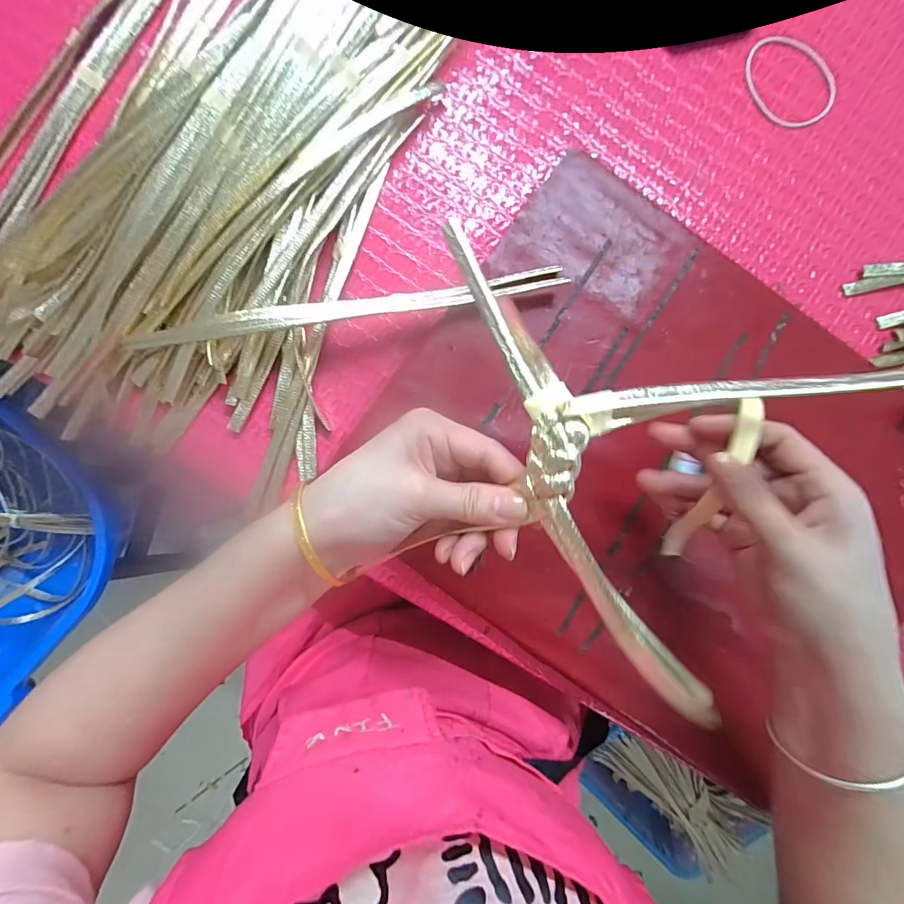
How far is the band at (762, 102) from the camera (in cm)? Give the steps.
Edges: (789, 36), (789, 129)
Real size ≈ 7.0 cm
Apparent size = 129 − 36 = 93 px
Focal length ≈ 410 px
Distance from the camera = focal length × real size ÷ apparent size = 410 × 7.0 ÷ 93 = 30.9 cm
